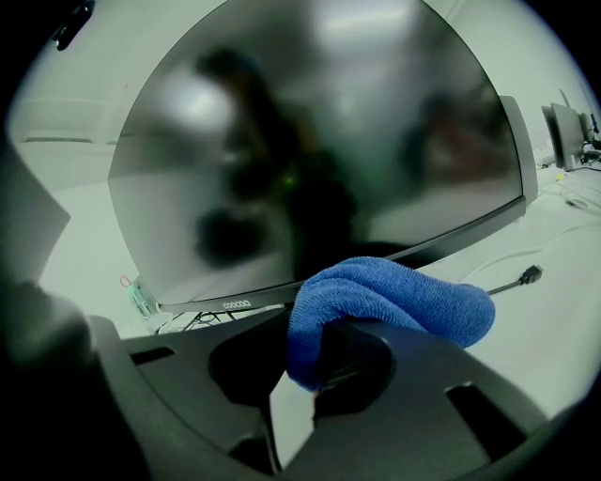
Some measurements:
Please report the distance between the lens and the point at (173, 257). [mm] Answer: 146 millimeters
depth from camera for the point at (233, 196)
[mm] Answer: 102 millimeters
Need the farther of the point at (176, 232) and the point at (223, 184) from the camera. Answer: the point at (176, 232)
